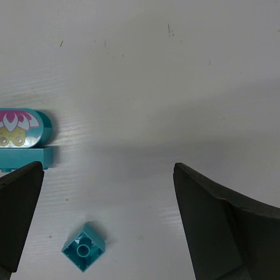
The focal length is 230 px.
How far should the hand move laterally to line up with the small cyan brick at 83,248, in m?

left by 0.028

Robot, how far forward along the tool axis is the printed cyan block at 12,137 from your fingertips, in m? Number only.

0.057

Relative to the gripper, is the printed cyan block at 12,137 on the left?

yes

